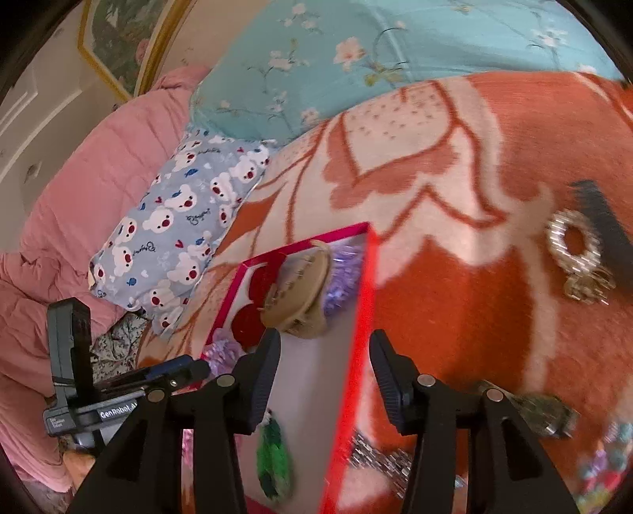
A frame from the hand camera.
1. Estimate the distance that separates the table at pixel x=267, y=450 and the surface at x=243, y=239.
I'd need a view that shows the table, and this one doesn't.
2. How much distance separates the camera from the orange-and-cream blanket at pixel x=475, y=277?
Approx. 0.182 m
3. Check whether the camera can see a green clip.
Yes
